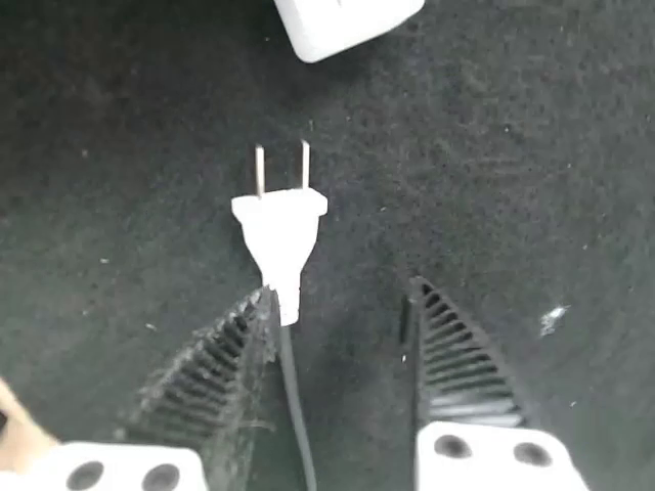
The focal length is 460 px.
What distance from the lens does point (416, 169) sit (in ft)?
0.46

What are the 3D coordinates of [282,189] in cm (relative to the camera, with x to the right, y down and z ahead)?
(-1.1, -1.4, 13.0)

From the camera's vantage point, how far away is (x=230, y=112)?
0.12m

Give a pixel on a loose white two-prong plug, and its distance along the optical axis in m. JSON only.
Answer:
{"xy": [279, 219], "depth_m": 0.123}

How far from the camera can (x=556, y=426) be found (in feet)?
0.63

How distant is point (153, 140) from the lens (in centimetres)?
11.7

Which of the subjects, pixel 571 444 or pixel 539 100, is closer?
pixel 539 100

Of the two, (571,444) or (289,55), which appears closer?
(289,55)

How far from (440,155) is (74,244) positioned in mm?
105

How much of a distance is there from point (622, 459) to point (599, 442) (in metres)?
0.02

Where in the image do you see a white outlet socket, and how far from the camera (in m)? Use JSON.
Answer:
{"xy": [342, 20], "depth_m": 0.105}

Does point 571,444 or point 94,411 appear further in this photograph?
point 571,444

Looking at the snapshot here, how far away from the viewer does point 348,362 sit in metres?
0.15

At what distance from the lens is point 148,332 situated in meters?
0.13

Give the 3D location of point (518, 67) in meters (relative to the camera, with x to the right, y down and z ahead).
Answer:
(0.060, -0.052, 0.142)

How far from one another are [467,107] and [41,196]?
0.12m

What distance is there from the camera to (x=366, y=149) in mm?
135

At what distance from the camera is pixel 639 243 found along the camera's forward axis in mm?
179

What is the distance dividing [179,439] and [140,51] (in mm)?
87
